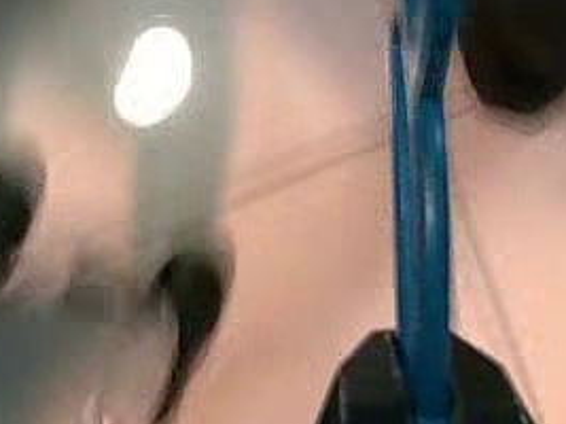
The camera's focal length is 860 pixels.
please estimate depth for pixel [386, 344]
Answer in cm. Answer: ~9.7 centimetres.
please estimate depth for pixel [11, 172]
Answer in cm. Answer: ~71.9 centimetres.
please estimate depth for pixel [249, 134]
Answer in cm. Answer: ~71.0 centimetres.
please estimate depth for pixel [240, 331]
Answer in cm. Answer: ~69.2 centimetres.
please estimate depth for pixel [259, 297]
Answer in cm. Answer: ~69.5 centimetres.
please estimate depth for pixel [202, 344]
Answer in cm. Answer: ~67.6 centimetres.
